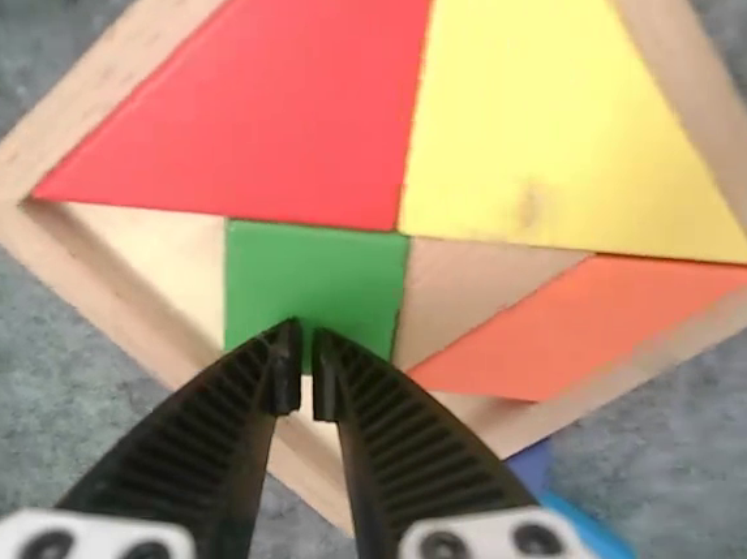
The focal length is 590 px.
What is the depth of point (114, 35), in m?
0.097
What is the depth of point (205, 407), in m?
0.097
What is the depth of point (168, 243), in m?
0.119
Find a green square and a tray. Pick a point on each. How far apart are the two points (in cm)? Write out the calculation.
Green square: at (316, 275), depth ~ 11.7 cm
Tray: at (107, 80), depth ~ 10.0 cm
Difference in the image plane ~ 4.9 cm
Depth difference = 11.7 - 10.0 = 1.7 cm
Total distance = sqrt(difference in the image plane**2 + depth difference**2) = sqrt(4.9**2 + 1.7**2) = 5.2 cm
